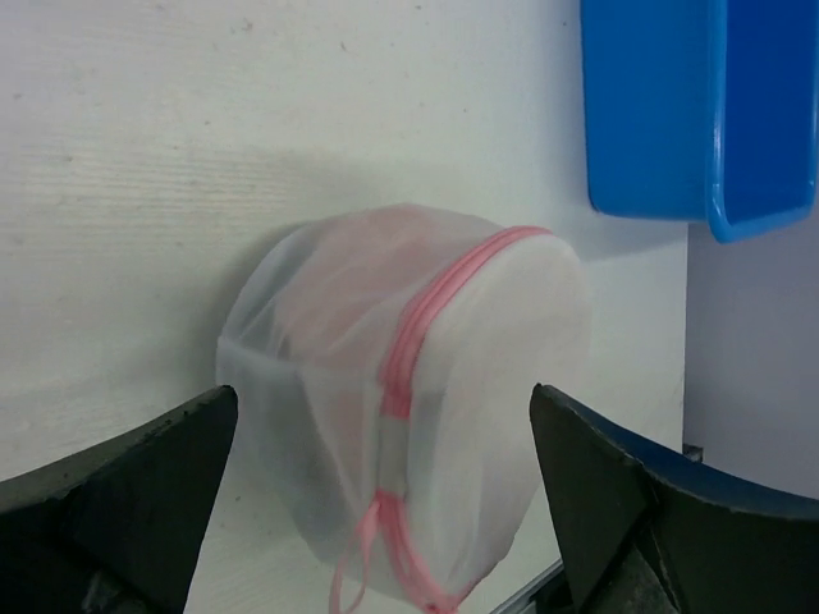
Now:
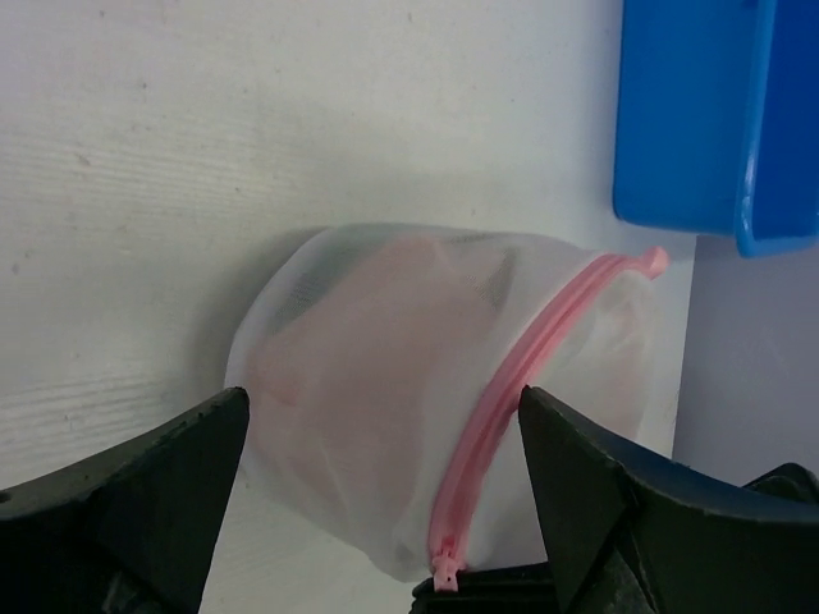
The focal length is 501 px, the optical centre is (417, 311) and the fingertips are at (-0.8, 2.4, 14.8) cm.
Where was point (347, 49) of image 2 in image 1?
[282, 88]
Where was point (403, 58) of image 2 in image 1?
[342, 88]
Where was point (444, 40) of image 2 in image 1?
[384, 63]
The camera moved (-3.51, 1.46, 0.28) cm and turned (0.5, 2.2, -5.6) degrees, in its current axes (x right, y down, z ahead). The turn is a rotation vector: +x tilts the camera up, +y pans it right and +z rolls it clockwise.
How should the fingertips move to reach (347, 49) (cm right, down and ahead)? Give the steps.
In image 1: (282, 88)
Lens distortion: small
Without the rotation = (282, 88) rotated by (-0.5, -2.2, 5.6) degrees = (284, 78)
Parallax in x = 284 - 347 = -63 px
Pixels from centre = 284 - 417 = -133 px
Depth = (focal length × move right - pixels from centre × move ahead) / parallax = (501 × (-3.51) - (-133) × 0.28) / (-63) = (-1758.51 - (-37.24)) / (-63) = -1721.27 / (-63) = 27.3 cm
Right of the camera ≈ -3.9 cm
Down from the camera ≈ -14.4 cm
From the fingertips = (right, down, depth) - fingertips = (-3.9, -14.4, 27.3) - (-0.8, 2.4, 14.8) = (-3.1, -16.8, 12.5) cm
Would closing now pinch that exact spot? no
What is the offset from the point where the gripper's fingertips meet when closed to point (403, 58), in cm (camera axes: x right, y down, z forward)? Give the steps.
In image 1: (342, 88)
Lens distortion: small
Without the rotation = (342, 88) rotated by (-0.5, -2.2, 5.6) degrees = (345, 85)
Parallax in x = 345 - 403 = -58 px
Pixels from centre = 345 - 417 = -72 px
Depth = (focal length × move right - pixels from centre × move ahead) / parallax = (501 × (-3.51) - (-72) × 0.28) / (-58) = (-1758.51 - (-20.16)) / (-58) = -1738.35 / (-58) = 30.0 cm
Right of the camera ≈ -0.9 cm
Down from the camera ≈ -15.3 cm
From the fingertips = (right, down, depth) - fingertips = (-0.9, -15.3, 30.0) - (-0.8, 2.4, 14.8) = (-0.1, -17.7, 15.2) cm
Would closing now pinch that exact spot? no
